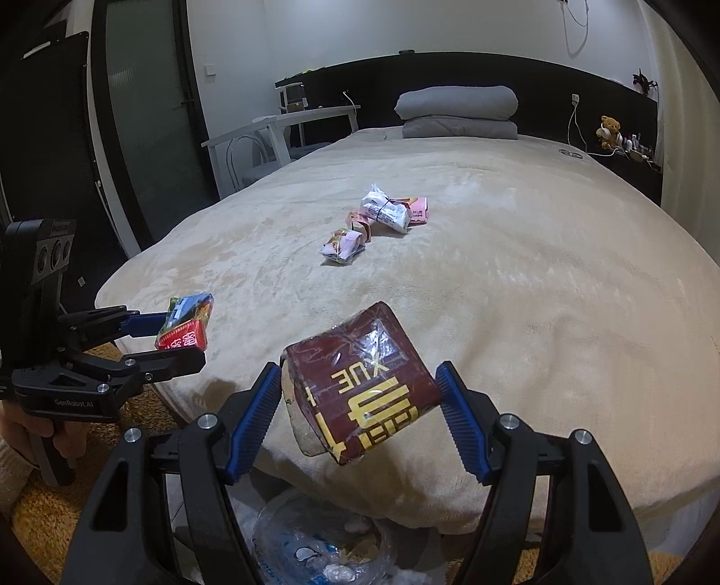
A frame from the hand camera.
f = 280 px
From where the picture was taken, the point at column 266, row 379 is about ten centimetres away.
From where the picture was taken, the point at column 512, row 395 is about eighteen centimetres away.
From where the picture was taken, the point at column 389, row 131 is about one hundred fifty-four centimetres away.
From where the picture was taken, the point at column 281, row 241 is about forty-two centimetres away.
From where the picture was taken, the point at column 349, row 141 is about one hundred thirty-four centimetres away.
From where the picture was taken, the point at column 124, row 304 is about thirty-seven centimetres away.
